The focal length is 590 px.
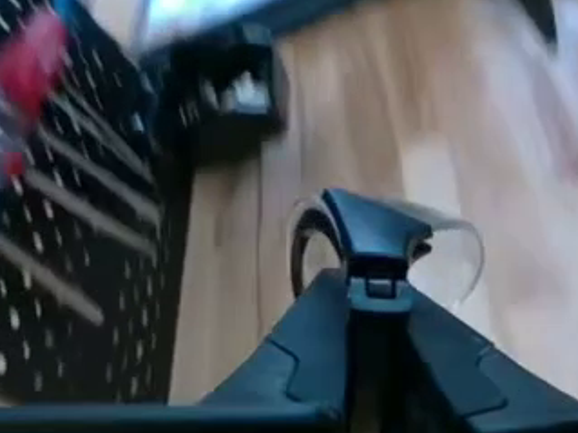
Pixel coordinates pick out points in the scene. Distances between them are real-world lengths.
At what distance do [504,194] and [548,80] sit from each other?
0.112 meters

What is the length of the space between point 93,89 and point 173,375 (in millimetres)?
221

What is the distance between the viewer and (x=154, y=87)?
0.502 m

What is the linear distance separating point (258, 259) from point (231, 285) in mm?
30

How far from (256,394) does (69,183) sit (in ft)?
1.074

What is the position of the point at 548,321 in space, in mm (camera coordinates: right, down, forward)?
(155, 63, 352)

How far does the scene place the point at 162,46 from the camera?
77.1 cm

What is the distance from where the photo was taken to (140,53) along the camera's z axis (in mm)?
802

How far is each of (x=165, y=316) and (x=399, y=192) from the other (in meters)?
0.204

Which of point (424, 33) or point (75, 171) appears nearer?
point (75, 171)

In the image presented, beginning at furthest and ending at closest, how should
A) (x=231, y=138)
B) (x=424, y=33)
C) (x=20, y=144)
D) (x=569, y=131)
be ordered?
(x=424, y=33), (x=231, y=138), (x=569, y=131), (x=20, y=144)

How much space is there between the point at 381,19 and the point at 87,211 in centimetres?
37.1

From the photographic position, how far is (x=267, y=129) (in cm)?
47.7

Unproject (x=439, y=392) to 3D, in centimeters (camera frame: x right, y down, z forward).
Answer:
(1.6, 1.9, 6.4)

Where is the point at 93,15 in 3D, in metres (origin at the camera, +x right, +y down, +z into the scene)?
(-0.145, -0.149, 0.430)

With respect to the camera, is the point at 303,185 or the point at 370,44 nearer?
the point at 303,185

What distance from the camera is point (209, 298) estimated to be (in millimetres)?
486

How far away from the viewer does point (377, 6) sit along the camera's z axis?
0.611 meters

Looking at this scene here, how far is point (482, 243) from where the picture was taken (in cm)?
40.0

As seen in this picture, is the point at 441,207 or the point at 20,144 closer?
the point at 20,144

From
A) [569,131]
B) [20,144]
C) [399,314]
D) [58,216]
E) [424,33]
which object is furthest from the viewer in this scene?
[424,33]

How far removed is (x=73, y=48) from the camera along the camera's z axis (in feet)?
1.269

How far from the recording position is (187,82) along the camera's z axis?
0.534m
